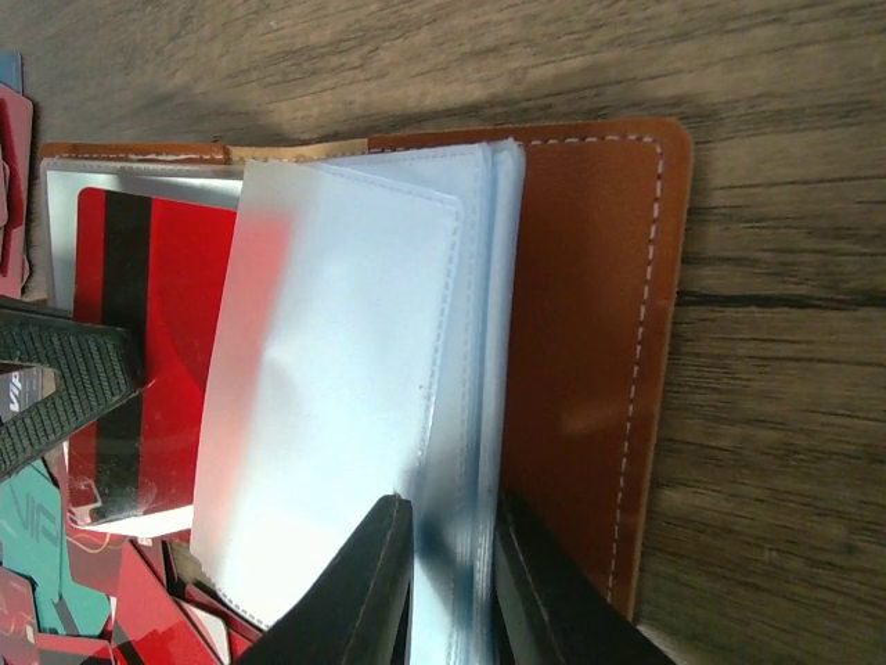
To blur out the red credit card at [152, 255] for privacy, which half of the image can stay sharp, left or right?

right

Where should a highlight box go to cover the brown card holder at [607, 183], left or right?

right

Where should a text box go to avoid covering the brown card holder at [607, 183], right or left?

left

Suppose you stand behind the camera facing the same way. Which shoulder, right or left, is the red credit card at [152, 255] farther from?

right

